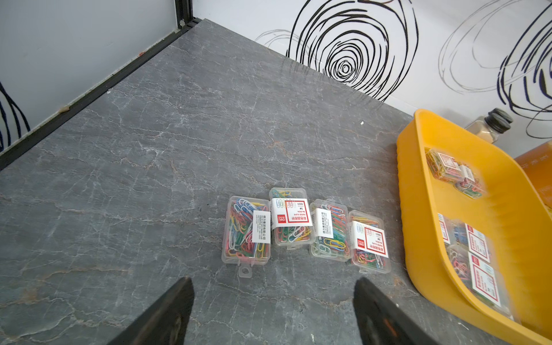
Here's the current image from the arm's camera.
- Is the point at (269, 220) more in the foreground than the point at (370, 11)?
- yes
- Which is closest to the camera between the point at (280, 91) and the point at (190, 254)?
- the point at (190, 254)
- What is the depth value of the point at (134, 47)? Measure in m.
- 0.394 metres
